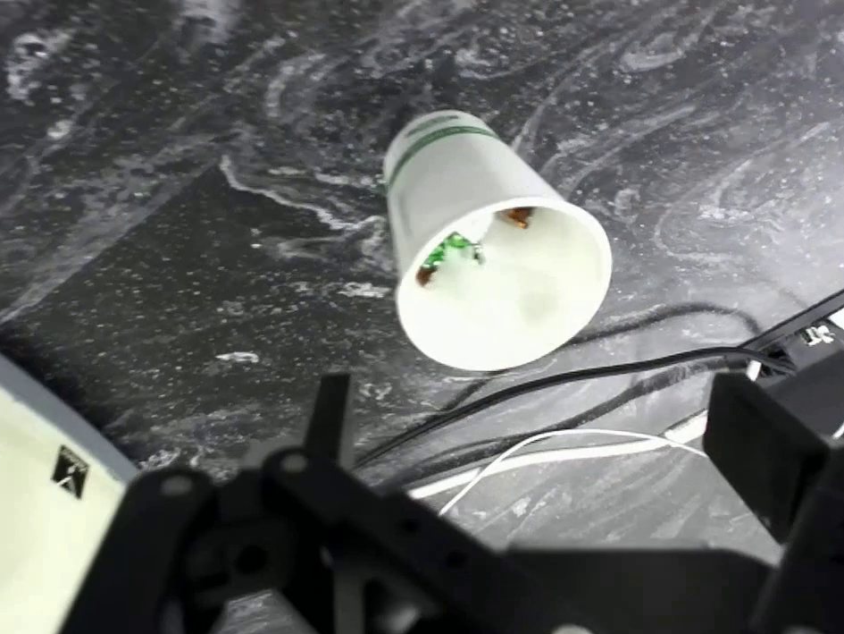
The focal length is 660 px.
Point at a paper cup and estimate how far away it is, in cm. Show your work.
Position in the image: (493, 309)
Endpoints: (404, 330), (537, 176)
Span in the image = sqrt((537 - 404)^2 + (330 - 176)^2) = 203 px
Actual span: about 8.3 cm
Depth = focal length * actual span / span in the image = 660 * 8.3 / 203 = 27.0 cm
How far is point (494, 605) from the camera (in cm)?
7.4
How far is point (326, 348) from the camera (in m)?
0.415
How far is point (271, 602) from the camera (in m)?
0.620
